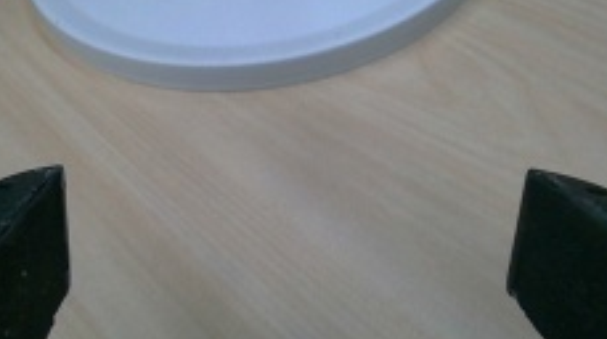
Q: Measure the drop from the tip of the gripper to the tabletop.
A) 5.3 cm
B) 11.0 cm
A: A)
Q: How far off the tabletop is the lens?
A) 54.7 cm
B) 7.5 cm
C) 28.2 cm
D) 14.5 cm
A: D)
